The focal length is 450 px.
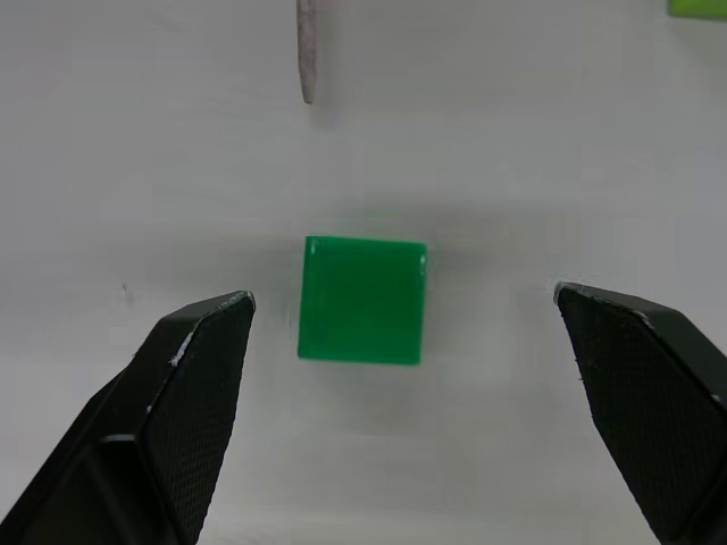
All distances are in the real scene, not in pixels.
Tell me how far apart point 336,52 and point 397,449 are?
10.8 cm

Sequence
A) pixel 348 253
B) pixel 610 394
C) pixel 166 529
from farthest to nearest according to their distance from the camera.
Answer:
pixel 348 253 > pixel 610 394 > pixel 166 529

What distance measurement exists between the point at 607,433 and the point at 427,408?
4.6cm

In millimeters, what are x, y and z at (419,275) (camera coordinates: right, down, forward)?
(13, 2, 103)

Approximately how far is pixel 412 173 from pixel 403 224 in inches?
0.57

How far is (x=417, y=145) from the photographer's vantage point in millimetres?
122

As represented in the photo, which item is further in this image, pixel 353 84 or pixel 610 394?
pixel 353 84

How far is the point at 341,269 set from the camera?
10.2 cm

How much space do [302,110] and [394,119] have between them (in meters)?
0.025

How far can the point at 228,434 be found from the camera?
0.282 ft

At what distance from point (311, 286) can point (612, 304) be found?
0.201 ft

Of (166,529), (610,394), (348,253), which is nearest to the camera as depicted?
(166,529)

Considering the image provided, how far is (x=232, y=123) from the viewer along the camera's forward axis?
0.122m

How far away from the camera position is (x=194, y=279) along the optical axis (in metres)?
0.122

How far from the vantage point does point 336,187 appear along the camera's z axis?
4.80 inches

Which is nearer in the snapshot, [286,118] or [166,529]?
[166,529]

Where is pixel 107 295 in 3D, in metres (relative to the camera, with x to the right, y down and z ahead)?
(-0.072, 0.008, 0.123)

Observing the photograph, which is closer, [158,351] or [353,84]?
[158,351]

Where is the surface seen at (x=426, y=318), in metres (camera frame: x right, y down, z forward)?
(0.017, 0.013, 0.119)

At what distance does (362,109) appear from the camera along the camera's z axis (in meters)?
0.122

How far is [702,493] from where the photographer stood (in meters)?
0.060

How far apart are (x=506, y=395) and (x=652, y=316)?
0.167ft

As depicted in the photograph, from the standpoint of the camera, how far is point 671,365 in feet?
0.211
